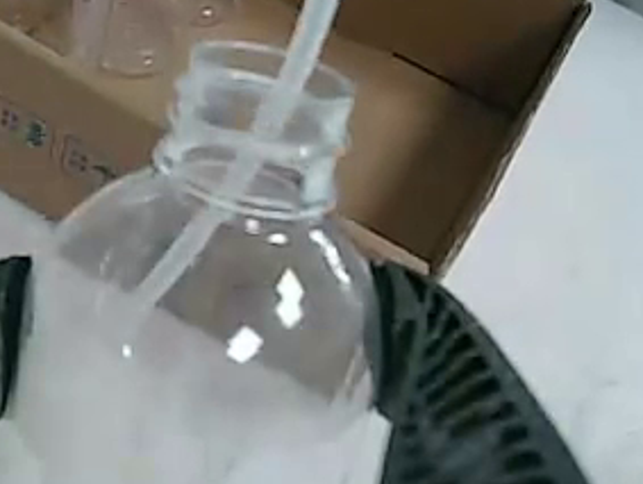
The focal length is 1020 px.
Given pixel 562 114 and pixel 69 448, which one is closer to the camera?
pixel 69 448

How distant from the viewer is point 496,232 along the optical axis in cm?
35.5

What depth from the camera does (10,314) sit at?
12.3 cm

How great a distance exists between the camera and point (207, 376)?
13.1 centimetres

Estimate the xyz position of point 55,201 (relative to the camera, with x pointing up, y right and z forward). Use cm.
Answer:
(1.2, -7.6, 28.7)

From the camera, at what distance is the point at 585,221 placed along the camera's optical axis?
0.373m

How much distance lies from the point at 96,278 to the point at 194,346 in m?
0.015

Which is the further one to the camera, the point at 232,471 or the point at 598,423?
the point at 598,423

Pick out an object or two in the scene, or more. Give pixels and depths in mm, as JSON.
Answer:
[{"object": "brown cardboard box", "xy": [12, 105], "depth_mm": 269}]

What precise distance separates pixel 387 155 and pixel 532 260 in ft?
0.194

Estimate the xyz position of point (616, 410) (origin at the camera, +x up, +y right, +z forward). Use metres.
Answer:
(-0.048, 0.084, 0.310)

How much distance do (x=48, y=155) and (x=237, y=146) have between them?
0.537 ft

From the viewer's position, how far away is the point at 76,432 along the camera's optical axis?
134mm

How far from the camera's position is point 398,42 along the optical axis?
37.8 cm

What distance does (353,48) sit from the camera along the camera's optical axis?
1.257ft

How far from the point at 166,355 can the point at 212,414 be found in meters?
0.010

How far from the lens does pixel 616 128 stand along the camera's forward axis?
0.422m

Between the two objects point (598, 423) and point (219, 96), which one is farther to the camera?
point (598, 423)
